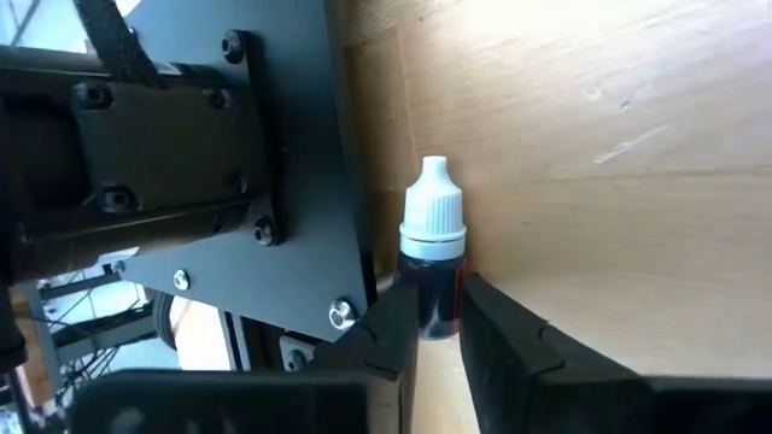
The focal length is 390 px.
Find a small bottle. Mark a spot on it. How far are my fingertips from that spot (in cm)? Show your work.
Where the fingertips would meet: at (426, 289), depth ≈ 11.0 cm
Small bottle: at (432, 229), depth ≈ 10.4 cm
Ahead = object depth - fingertip depth = 10.4 - 11.0 = -0.6 cm
Right of the fingertips ≈ 0.1 cm
Down from the fingertips ≈ -1.7 cm
Straight-line distance = sqrt(ahead^2 + right^2 + down^2) = sqrt((-0.6)^2 + 0.1^2 + (-1.7)^2) = 1.8 cm
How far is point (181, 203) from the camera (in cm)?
9.5
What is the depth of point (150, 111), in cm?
8.8
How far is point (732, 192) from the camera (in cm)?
7.4
